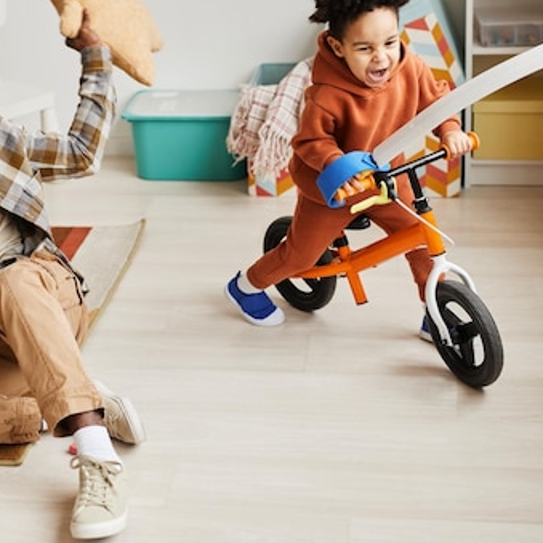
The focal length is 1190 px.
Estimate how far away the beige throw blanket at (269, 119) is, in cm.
319.5
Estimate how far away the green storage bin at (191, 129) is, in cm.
347.9
